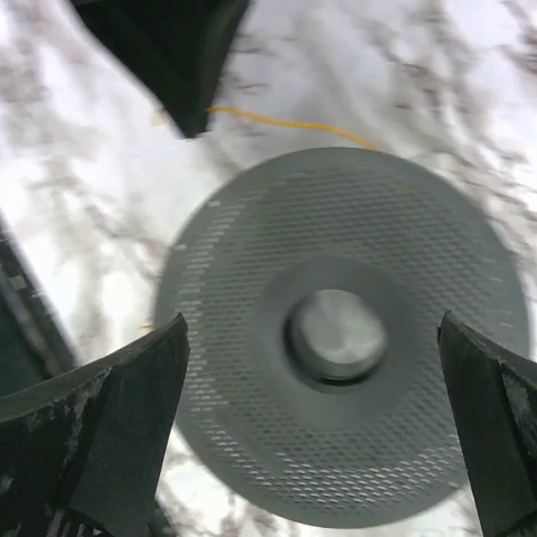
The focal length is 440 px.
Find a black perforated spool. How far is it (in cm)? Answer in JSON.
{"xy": [356, 220], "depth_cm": 22.2}
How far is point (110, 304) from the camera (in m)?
0.314
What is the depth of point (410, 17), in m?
0.278
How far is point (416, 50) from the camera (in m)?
0.278
